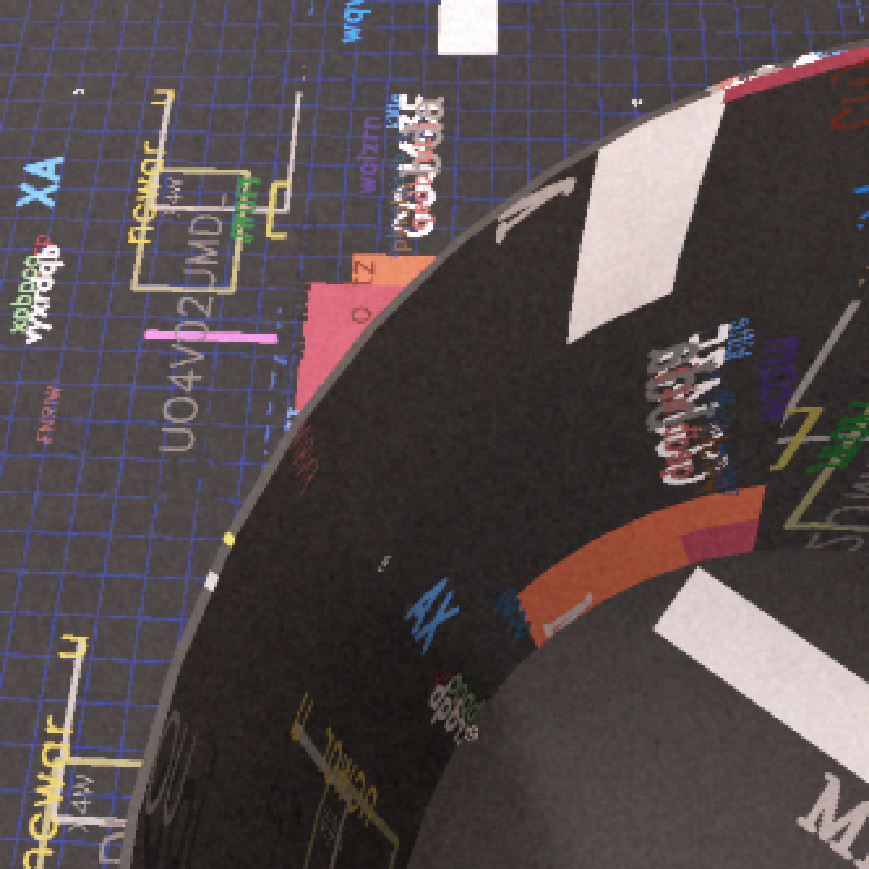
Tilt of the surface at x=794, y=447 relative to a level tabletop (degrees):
75
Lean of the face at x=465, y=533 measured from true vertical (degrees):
10
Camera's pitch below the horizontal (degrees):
66
